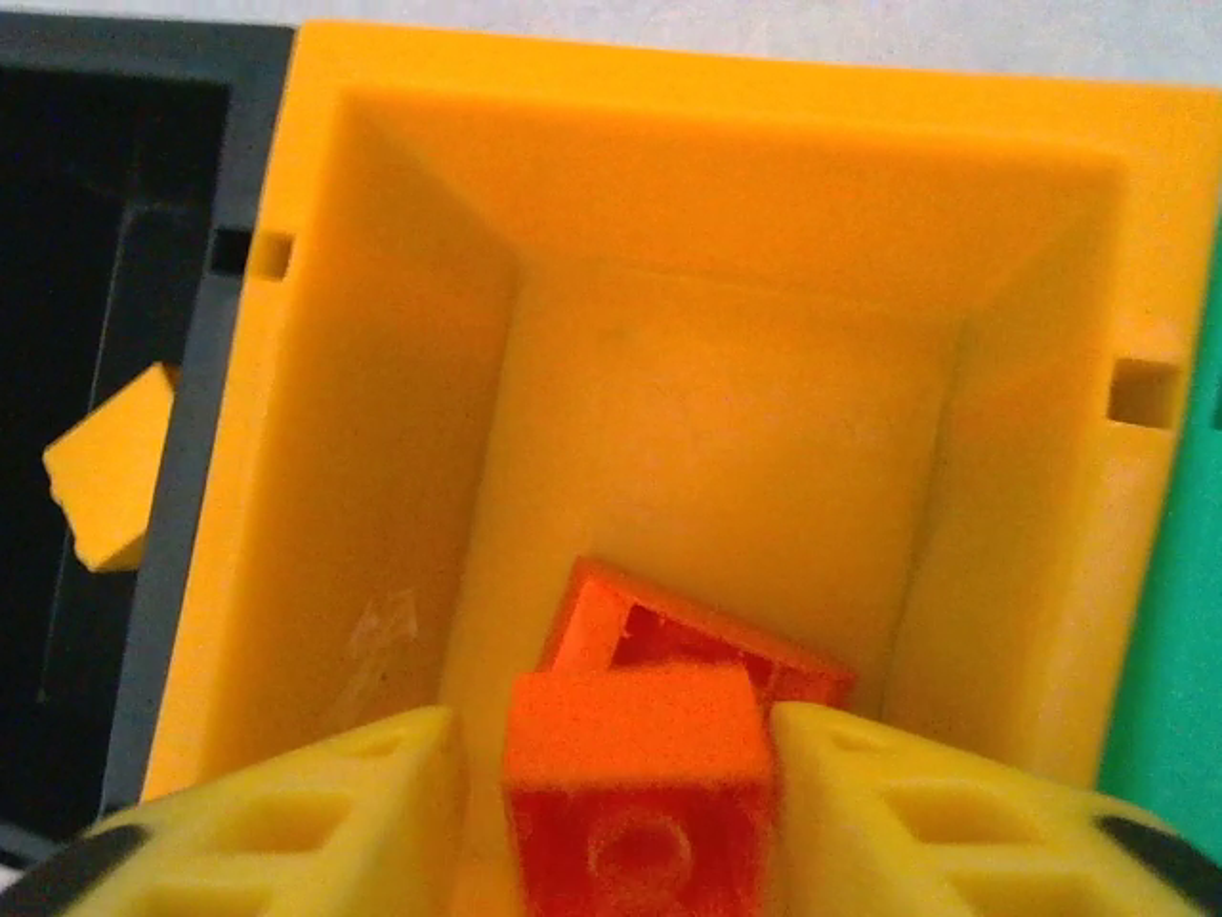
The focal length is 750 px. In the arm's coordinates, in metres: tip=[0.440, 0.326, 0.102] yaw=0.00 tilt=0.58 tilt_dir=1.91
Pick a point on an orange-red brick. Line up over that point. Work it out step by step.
Orange-red brick: at (640, 767)
Going straight down, the gripper lands at: (614, 744)
Gap right in the image ≈ 0.003 m
Gap up in the image ≈ -0.002 m
Image right, in the arm's axes = (cos(yaw), sin(yaw)) = (cos(0.00), sin(0.00)) = (1.000, 0.000)
Image up, in the arm's axes = (-sin(yaw), cos(yaw)) = (0.000, 1.000)
Move = gap right × image right + gap up × image up = 0.003 × (1.000, 0.000) + (-0.002) × (0.000, 1.000) = (0.003, -0.002) m
New position = tip + move = (0.440, 0.326) + (0.003, -0.002) = (0.443, 0.324) m
Length of the move = √(0.003² + (-0.002)²) = 0.004 m
Lined up before the move (within 0.02 m)? 0.004 < 0.02, so yes
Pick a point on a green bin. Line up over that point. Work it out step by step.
Green bin: at (1175, 707)
Going straight down, the gripper lands at: (614, 744)
Gap right in the image ≈ 0.061 m
Gap up in the image ≈ 0.007 m
Image right, in the arm's axes = (cos(yaw), sin(yaw)) = (cos(0.00), sin(0.00)) = (1.000, 0.000)
Image up, in the arm's axes = (-sin(yaw), cos(yaw)) = (0.000, 1.000)
Move = gap right × image right + gap up × image up = 0.061 × (1.000, 0.000) + 0.007 × (0.000, 1.000) = (0.061, 0.007) m
New position = tip + move = (0.440, 0.326) + (0.061, 0.007) = (0.501, 0.333) m
Length of the move = √(0.061² + 0.007²) = 0.061 m
Lined up before the move (within 0.02 m)? 0.061 ≥ 0.02, so no
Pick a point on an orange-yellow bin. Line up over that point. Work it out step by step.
Orange-yellow bin: at (690, 98)
Going straight down, the gripper lands at: (614, 744)
Gap right in the image ≈ 0.011 m
Gap up in the image ≈ 0.082 m
Image right, in the arm's axes = (cos(yaw), sin(yaw)) = (cos(0.00), sin(0.00)) = (1.000, 0.000)
Image up, in the arm's axes = (-sin(yaw), cos(yaw)) = (0.000, 1.000)
Move = gap right × image right + gap up × image up = 0.011 × (1.000, 0.000) + 0.082 × (0.000, 1.000) = (0.011, 0.082) m
New position = tip + move = (0.440, 0.326) + (0.011, 0.082) = (0.451, 0.408) m
Length of the move = √(0.011² + 0.082²) = 0.083 m
Lined up before the move (within 0.02 m)? 0.083 ≥ 0.02, so no
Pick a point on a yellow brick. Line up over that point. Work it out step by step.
Yellow brick: at (111, 469)
Going straight down, the gripper lands at: (614, 744)
Gap right in the image ≈ -0.127 m
Gap up in the image ≈ 0.041 m
Image right, in the arm's axes = (cos(yaw), sin(yaw)) = (cos(0.00), sin(0.00)) = (1.000, 0.000)
Image up, in the arm's axes = (-sin(yaw), cos(yaw)) = (0.000, 1.000)
Move = gap right × image right + gap up × image up = -0.127 × (1.000, 0.000) + 0.041 × (0.000, 1.000) = (-0.127, 0.041) m
New position = tip + move = (0.440, 0.326) + (-0.127, 0.041) = (0.313, 0.367) m
Length of the move = √((-0.127)² + 0.041²) = 0.133 m
Lined up before the move (within 0.02 m)? 0.133 ≥ 0.02, so no
